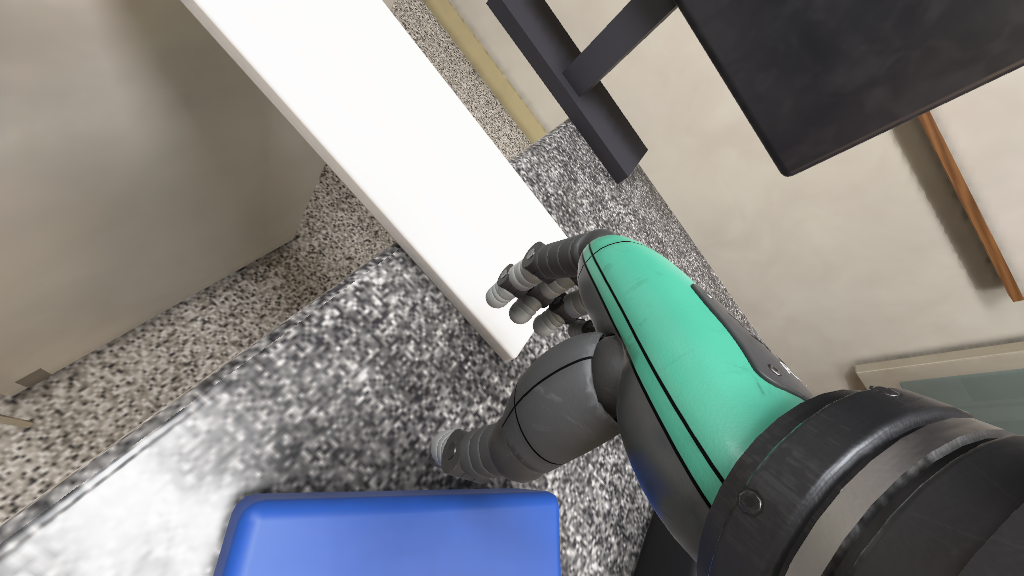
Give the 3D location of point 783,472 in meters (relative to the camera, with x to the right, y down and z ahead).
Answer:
(0.040, 0.027, 0.055)

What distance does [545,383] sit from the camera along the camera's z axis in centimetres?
10.2

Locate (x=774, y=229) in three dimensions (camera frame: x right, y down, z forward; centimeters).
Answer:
(137.3, -30.6, 195.0)

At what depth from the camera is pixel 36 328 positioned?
2.141 feet

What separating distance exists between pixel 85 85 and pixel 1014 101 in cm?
238.1

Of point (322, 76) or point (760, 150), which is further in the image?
point (760, 150)

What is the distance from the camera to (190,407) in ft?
0.620

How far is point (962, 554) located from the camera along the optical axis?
0.040 m

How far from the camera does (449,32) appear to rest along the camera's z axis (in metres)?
2.159

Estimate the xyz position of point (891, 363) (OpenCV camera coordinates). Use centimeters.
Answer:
(204.1, 40.6, 200.4)

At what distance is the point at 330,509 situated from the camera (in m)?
0.169

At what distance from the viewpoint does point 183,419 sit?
0.185 metres

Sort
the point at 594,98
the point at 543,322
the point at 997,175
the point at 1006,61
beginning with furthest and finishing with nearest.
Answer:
1. the point at 997,175
2. the point at 594,98
3. the point at 1006,61
4. the point at 543,322

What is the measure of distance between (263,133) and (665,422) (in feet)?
2.595

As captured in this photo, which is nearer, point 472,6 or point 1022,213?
point 1022,213

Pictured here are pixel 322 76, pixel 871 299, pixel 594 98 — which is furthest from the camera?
pixel 871 299

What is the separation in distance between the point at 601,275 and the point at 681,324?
33 mm

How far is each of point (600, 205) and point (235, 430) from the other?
0.445 meters

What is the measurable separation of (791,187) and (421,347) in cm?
215.6

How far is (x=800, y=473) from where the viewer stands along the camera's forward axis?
0.177 feet

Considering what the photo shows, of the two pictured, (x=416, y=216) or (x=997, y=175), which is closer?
(x=416, y=216)

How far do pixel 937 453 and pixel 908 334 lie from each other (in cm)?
275.3

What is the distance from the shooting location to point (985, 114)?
4.365 ft
